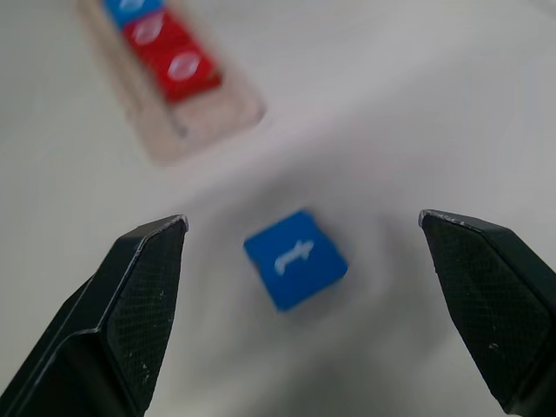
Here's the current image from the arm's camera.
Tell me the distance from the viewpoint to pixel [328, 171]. 6.2 in
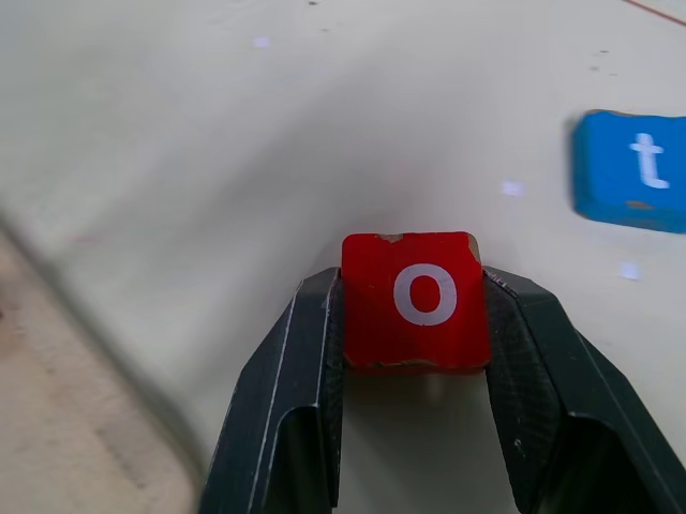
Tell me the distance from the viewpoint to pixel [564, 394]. 2.4 in
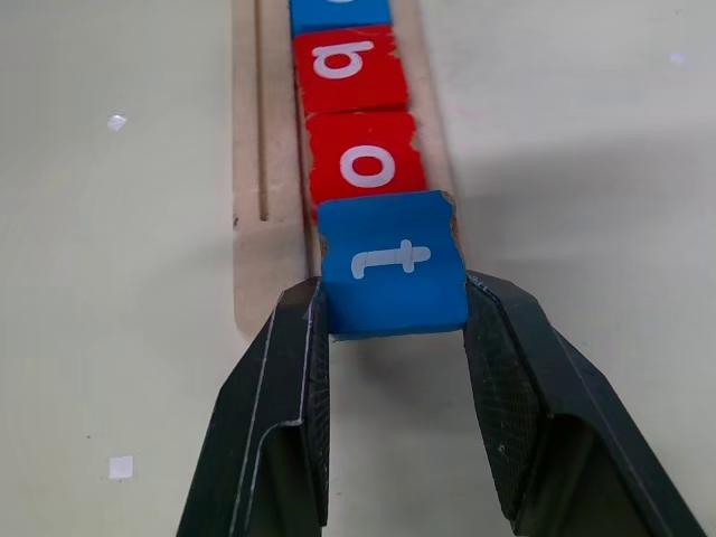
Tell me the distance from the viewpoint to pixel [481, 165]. 5.2 in
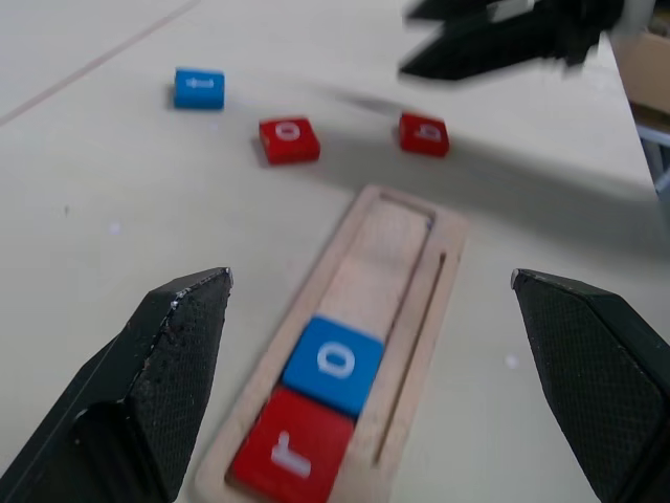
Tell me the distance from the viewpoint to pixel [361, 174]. 9.4 in
